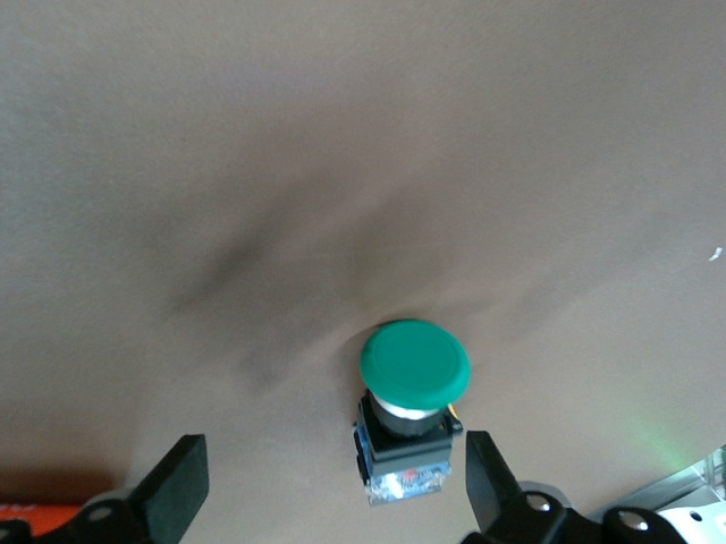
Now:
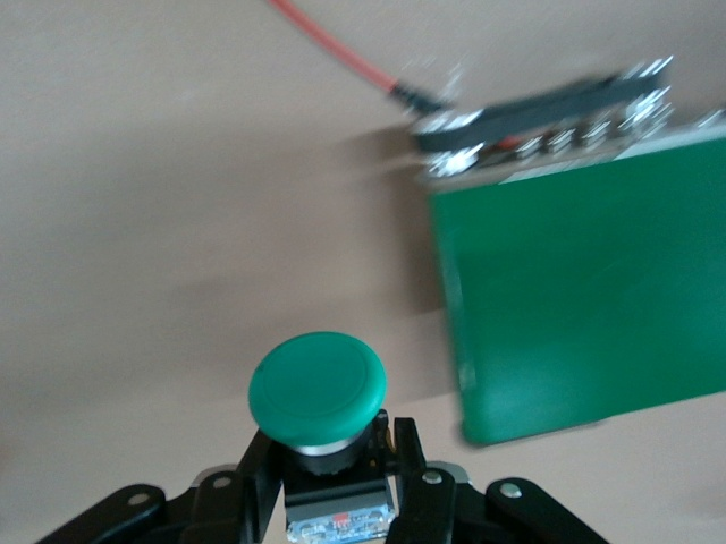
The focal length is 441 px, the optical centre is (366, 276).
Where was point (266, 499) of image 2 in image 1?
on the gripper
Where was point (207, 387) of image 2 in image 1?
[501, 51]
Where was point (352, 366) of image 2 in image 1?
moved
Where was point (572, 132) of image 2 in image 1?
out of view
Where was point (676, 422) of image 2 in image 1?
out of view
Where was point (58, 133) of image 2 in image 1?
out of view
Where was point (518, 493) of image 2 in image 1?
on the gripper
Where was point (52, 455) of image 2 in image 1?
[224, 338]
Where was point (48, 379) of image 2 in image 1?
[149, 151]
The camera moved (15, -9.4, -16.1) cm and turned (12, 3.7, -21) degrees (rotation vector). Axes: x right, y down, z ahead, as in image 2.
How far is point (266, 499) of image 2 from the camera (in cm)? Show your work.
Match in image 1: it moves with the camera, so can't triangulate
Estimated depth ≈ 13.4 cm
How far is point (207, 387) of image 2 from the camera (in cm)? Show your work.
Match in image 1: (501, 51)
Lens distortion: small
Corrected for the turn = (501, 51) rotated by (-12, -3.7, 21) degrees = (512, 210)
Parallax in x = 512 - 207 = 305 px
Pixels from centre = 512 - 366 = 146 px
Depth = (focal length × move right - pixels from centre × move ahead) / parallax = (441 × 15 - 146 × (-16.1)) / 305 = (6615 - (-2350.6)) / 305 = 8965.6 / 305 = 29.4 cm
